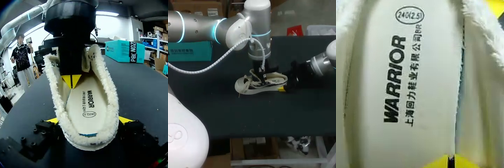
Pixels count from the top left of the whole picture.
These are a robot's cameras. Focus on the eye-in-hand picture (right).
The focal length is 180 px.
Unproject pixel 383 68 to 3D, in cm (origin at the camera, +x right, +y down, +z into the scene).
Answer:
(-2.0, -0.8, 9.7)

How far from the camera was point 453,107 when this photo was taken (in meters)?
0.094

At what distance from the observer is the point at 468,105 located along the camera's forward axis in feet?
0.302

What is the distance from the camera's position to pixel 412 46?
0.098 m

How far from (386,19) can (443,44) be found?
0.121 feet

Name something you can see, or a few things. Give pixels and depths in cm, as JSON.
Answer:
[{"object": "insole", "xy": [409, 79], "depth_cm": 9.7}]

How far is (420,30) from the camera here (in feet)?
0.323

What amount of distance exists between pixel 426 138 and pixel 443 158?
0.014 metres

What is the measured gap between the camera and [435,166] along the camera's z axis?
85mm

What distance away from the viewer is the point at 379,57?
0.319ft

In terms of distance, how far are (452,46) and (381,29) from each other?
4.2cm

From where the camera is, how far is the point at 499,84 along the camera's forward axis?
2.76 inches

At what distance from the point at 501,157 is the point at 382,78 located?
0.237 feet

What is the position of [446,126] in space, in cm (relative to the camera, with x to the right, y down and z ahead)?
(1.4, 2.3, 9.4)

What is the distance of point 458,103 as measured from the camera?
0.095 m
